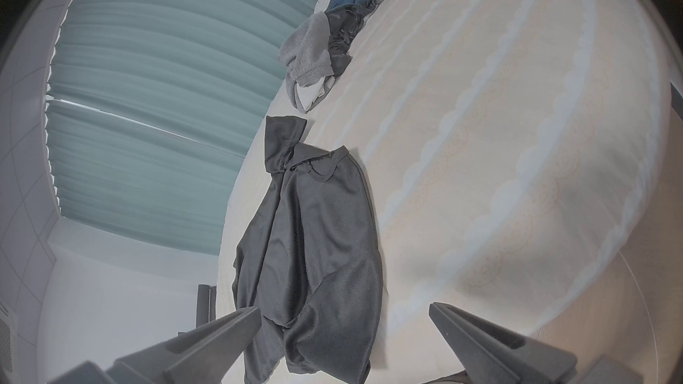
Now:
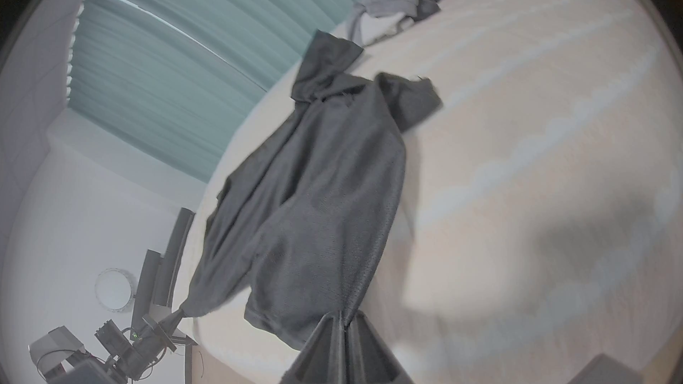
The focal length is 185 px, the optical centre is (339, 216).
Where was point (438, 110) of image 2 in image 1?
[360, 166]
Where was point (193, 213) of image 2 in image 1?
[212, 287]
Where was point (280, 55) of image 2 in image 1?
[243, 122]
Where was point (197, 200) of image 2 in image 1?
[213, 274]
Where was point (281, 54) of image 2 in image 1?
[244, 120]
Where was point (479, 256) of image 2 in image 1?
[394, 253]
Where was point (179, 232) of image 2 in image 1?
[203, 308]
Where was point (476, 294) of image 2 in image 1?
[398, 273]
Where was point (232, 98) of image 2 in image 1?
[214, 173]
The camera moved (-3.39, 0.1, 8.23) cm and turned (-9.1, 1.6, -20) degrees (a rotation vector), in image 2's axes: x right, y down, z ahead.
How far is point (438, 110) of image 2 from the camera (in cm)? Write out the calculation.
Match in image 1: (360, 166)
Lens distortion: too large to triangulate
Estimated depth: about 12.2 cm
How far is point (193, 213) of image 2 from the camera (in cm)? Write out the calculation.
Match in image 1: (212, 287)
Lens distortion: too large to triangulate
Estimated depth: about 200.6 cm
